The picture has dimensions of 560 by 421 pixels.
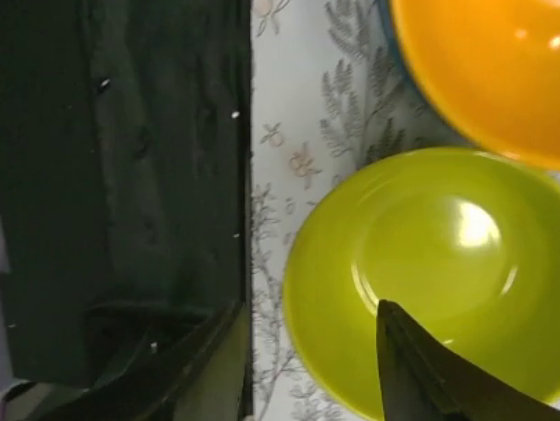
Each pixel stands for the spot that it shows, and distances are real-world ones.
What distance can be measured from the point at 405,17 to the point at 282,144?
0.09 metres

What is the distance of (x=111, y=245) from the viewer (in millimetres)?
263

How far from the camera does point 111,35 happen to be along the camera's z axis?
0.755ft

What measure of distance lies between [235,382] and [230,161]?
0.425 feet

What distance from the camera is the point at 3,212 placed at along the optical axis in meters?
0.27

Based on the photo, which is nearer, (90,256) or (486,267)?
(486,267)

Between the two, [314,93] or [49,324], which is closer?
[314,93]

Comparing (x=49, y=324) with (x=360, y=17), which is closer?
(x=360, y=17)

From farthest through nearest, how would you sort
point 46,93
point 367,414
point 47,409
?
point 47,409, point 46,93, point 367,414

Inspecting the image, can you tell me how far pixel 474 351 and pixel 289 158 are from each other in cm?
11.5

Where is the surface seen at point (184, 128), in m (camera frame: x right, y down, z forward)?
(-0.041, -0.035, 0.238)

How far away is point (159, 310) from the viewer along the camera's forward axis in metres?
0.27

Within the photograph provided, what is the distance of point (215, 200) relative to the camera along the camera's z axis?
247 millimetres

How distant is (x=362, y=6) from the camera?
0.682 feet

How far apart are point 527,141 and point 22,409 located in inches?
11.64

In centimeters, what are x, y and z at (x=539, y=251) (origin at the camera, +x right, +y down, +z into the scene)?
(10.3, 1.6, 20.8)

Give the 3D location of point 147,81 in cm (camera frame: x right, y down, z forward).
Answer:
(-5.5, -5.4, 23.4)

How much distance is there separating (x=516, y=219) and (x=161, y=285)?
16.5cm

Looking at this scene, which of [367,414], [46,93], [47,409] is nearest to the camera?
[367,414]

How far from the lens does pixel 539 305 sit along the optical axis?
211 mm

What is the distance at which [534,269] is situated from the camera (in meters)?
0.21

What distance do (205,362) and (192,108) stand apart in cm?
15.6

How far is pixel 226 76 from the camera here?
0.749 ft
